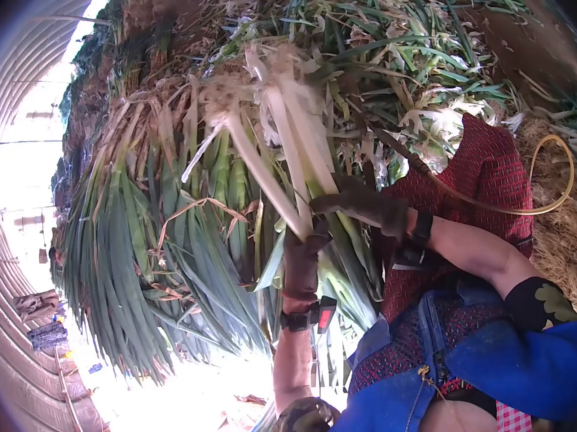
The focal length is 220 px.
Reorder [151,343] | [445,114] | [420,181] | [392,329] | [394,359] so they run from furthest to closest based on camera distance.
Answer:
[445,114] > [151,343] > [420,181] > [392,329] > [394,359]

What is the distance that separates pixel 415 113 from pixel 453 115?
0.546 feet

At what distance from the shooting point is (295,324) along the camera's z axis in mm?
333

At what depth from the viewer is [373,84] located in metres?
0.60

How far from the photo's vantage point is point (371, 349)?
256mm

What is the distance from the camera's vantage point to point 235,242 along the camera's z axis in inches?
22.05

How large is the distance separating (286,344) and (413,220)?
0.28 m

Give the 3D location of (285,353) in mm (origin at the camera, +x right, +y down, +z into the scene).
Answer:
(-8, 235, 327)

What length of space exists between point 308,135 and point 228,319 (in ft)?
1.77

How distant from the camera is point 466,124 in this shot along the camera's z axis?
32.5cm

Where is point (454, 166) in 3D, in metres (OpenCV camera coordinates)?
(0.385, -0.120, 0.404)

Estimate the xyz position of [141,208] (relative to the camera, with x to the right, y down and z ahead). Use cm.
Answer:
(-43.2, -2.6, 54.9)

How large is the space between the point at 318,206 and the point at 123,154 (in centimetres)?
58.0

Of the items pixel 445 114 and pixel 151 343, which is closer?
pixel 151 343

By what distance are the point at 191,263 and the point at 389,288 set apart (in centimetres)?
48.2

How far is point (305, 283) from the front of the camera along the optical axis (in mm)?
337

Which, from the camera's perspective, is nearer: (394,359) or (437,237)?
(394,359)

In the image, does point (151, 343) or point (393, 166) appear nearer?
point (151, 343)

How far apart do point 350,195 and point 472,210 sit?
0.25 meters

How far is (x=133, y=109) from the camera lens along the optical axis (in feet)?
1.74

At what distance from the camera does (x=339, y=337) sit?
541mm

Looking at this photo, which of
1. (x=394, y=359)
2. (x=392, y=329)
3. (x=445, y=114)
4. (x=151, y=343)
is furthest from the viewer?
(x=445, y=114)

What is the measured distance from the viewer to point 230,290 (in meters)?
0.54
